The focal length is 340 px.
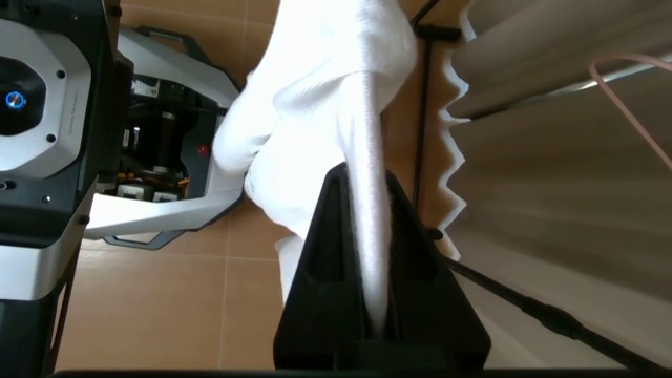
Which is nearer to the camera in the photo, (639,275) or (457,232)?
(639,275)

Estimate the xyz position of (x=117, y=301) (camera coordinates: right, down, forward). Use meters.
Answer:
(-0.722, 0.374, 1.101)

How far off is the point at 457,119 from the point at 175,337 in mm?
1251

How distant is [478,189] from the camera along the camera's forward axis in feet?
3.481

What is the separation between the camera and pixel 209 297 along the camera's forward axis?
3.783 feet

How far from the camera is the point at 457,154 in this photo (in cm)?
125.0

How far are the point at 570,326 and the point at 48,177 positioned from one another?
2.073ft

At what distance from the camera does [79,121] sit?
32.7 centimetres

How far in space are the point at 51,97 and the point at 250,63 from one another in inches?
34.79

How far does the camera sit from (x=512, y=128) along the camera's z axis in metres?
0.904

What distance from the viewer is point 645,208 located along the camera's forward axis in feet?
1.889

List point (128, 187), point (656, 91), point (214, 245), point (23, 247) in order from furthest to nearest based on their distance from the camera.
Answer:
point (214, 245) > point (128, 187) > point (656, 91) > point (23, 247)

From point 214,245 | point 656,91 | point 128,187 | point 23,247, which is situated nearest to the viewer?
point 23,247

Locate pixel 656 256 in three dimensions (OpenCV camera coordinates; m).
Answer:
(0.536, 0.114, 0.558)

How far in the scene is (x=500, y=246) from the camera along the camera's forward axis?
2.978ft

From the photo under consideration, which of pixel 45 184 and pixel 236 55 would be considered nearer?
pixel 45 184

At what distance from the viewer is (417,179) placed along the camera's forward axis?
1247 millimetres

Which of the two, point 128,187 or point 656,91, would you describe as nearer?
point 656,91

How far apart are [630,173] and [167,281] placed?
1.254m

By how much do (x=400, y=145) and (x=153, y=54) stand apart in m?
0.821

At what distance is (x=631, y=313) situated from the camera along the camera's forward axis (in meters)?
0.559

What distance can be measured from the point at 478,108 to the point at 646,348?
2.395 feet

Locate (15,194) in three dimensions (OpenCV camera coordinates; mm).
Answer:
(-313, 6, 324)
